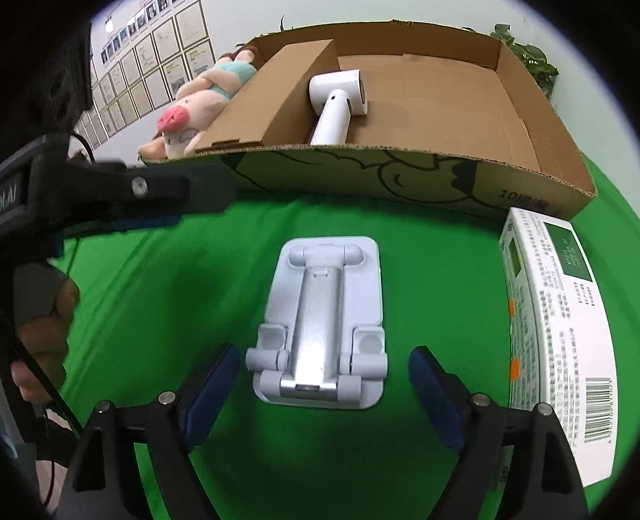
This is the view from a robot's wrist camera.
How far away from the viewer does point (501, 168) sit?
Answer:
That's 11.8 cm.
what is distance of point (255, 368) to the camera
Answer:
Close to 12.1 cm.
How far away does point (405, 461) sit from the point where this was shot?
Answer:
I'd estimate 8.7 cm.
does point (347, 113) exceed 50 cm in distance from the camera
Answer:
No
